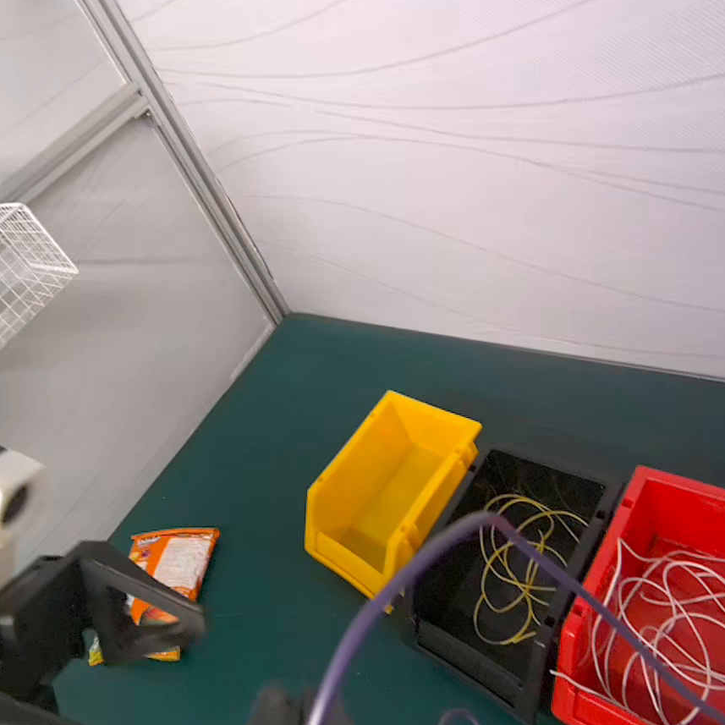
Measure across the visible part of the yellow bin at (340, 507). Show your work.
Real size: about 19.1 cm
Opposite edges: (329, 568), (442, 409)
Apparent size = sqrt((442 - 329)^2 + (568 - 409)^2) = 195 px
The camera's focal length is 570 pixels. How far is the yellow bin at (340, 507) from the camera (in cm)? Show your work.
Depth = focal length * real size / apparent size = 570 * 19.1 / 195 = 55.8 cm
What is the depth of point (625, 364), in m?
0.629
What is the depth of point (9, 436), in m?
0.743
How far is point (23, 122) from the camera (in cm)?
68.6
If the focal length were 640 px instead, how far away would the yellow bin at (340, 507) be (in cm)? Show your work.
Depth = focal length * real size / apparent size = 640 * 19.1 / 195 = 62.7 cm
